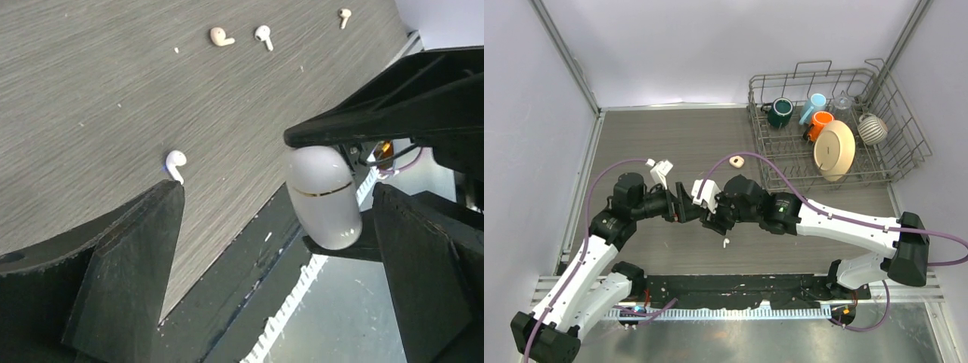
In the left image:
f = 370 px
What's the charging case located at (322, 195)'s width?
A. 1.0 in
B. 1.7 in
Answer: A. 1.0 in
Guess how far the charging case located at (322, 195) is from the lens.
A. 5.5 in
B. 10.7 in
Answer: A. 5.5 in
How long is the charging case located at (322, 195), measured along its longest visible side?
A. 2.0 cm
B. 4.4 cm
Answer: B. 4.4 cm
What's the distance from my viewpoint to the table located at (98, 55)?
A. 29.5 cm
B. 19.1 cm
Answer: A. 29.5 cm
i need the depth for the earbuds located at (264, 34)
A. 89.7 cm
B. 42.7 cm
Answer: B. 42.7 cm
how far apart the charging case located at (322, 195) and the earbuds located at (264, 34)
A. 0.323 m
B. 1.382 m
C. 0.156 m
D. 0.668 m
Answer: A. 0.323 m
